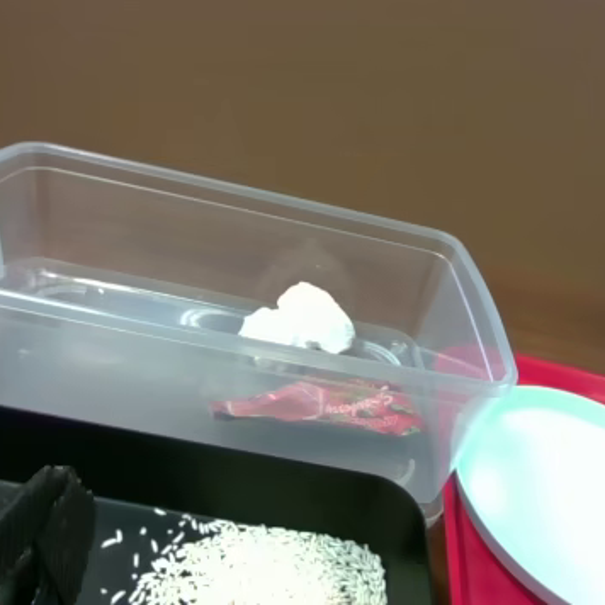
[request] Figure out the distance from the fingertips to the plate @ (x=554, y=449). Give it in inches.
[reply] 12.9
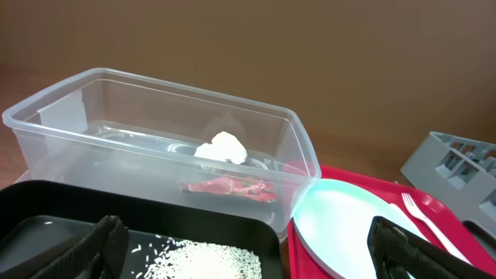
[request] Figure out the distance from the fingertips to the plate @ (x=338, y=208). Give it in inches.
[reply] 12.8
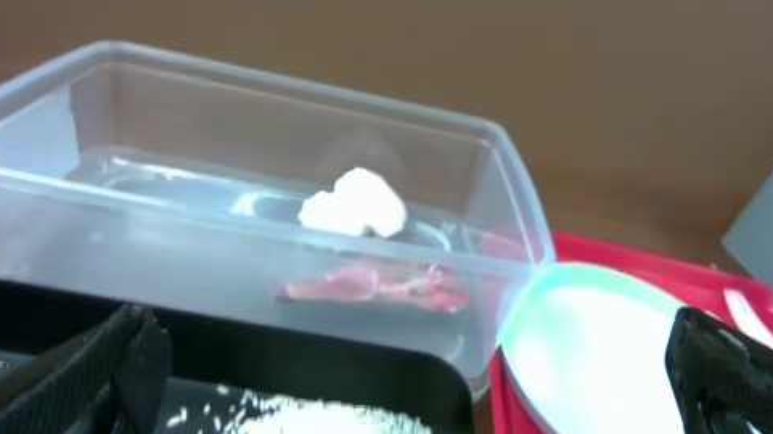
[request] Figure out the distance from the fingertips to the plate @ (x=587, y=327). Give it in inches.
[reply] 12.8
